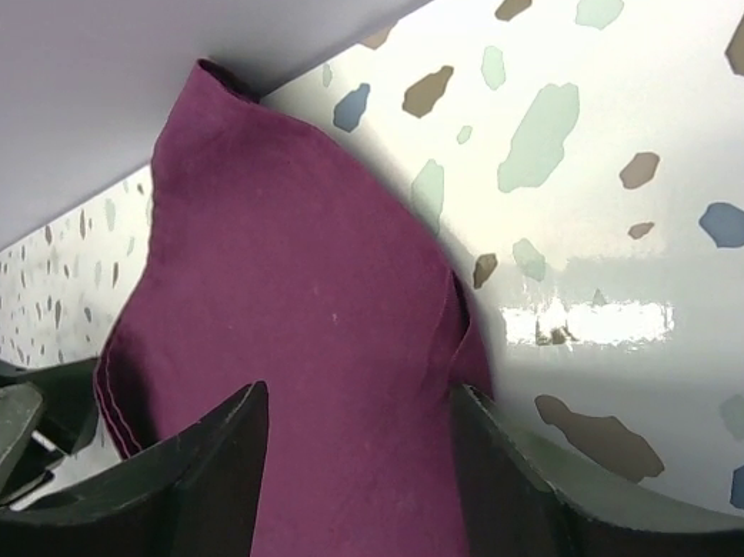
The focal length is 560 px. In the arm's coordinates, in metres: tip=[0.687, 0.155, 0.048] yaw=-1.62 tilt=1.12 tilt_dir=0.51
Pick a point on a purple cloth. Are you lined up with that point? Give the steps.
Purple cloth: pixel (290, 277)
Going straight down, the gripper lands at: (408, 392)
Gap right in the image ≈ -0.054 m
Gap up in the image ≈ 0.036 m
Image right, in the arm's axes = (cos(yaw), sin(yaw)) = (cos(-1.62), sin(-1.62)) = (-0.049, -0.999)
Image up, in the arm's axes = (-sin(yaw), cos(yaw)) = (0.999, -0.049)
Move = gap right * image right + gap up * image up = -0.054 * (-0.049, -0.999) + 0.036 * (0.999, -0.049) = (0.039, 0.052) m
Goal = tip + move = (0.687, 0.155) + (0.039, 0.052) = (0.726, 0.207) m
Length of the move = sqrt(0.039^2 + 0.052^2) = 0.065 m
Lined up (within 0.02 m)? 0.065 >= 0.02, so no
